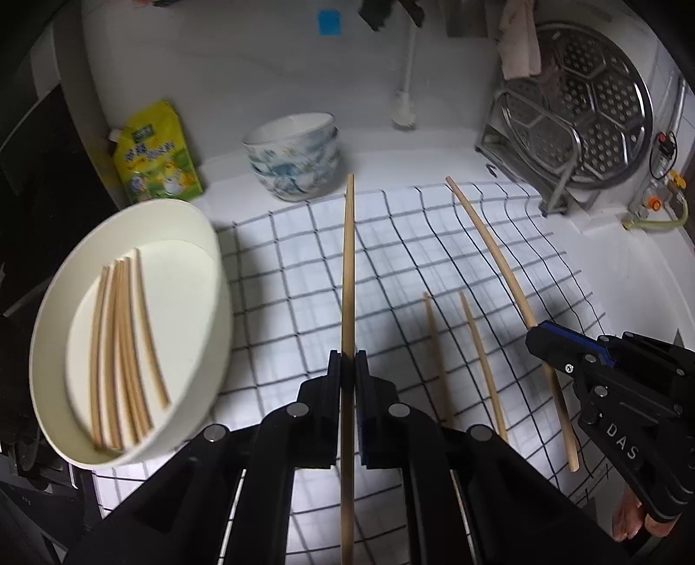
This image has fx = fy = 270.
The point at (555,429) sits 18.2 cm from the camera.
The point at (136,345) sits 20.3 cm from the camera.
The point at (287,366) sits 22.6 cm from the camera.
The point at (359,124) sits 38.5 cm from the camera.
